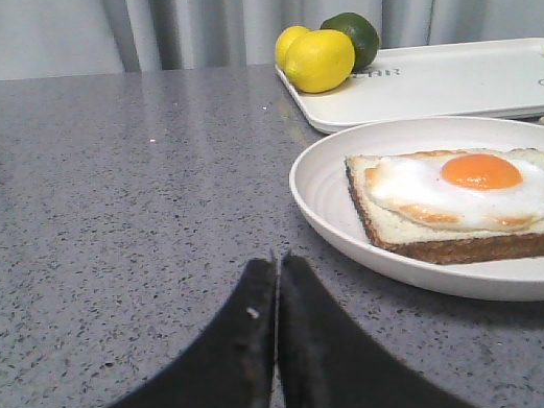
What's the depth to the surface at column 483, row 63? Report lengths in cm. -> 61.0 cm
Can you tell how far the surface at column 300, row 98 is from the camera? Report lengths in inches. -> 20.5 in
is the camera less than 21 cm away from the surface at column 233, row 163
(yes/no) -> no
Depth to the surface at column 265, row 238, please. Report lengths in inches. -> 11.4 in
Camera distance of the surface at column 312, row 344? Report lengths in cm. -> 8.0 cm
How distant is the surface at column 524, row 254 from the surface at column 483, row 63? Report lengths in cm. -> 42.9 cm
